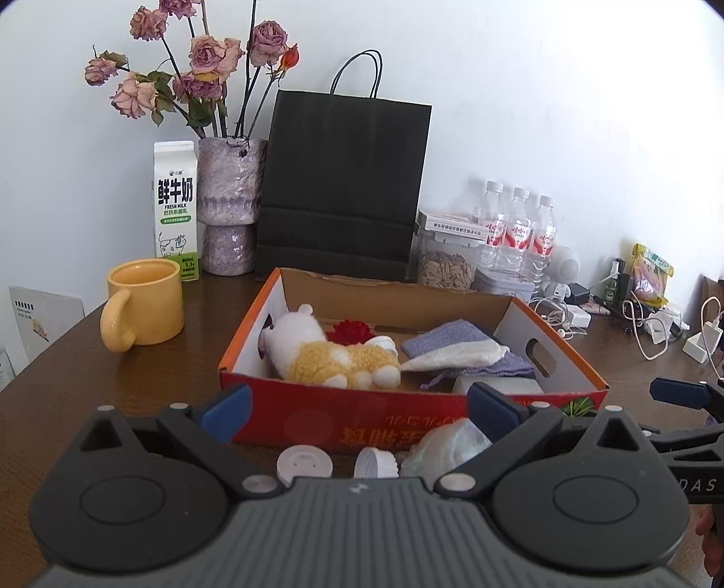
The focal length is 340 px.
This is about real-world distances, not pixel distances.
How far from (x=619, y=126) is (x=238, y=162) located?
2.773 ft

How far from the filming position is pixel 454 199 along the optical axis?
2.073 feet

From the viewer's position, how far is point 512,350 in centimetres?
41.6

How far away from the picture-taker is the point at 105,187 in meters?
0.58

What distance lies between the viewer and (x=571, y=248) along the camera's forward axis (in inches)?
26.35

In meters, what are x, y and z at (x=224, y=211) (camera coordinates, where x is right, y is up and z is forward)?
(-0.222, 0.149, 0.507)

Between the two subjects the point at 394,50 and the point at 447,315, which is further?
the point at 394,50

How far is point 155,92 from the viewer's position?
0.37 m

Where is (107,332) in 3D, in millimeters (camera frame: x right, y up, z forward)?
(-251, -29, 266)

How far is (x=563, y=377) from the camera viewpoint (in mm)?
308

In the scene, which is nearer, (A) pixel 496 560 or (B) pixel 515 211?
(A) pixel 496 560

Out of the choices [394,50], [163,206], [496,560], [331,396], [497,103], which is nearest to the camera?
[496,560]

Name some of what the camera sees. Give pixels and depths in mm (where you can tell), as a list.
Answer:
- plush toy (335, 357): 271 mm
- purple cloth (457, 339)
- box (407, 420): 230 mm
- brown table (136, 371): 292 mm
- crumpled wrapper (448, 445): 189 mm

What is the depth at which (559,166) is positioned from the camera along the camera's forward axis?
23.54 inches

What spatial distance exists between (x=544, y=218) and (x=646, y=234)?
392 millimetres

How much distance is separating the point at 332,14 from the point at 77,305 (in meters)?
0.95

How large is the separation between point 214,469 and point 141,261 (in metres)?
0.41

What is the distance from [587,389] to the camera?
26.7cm
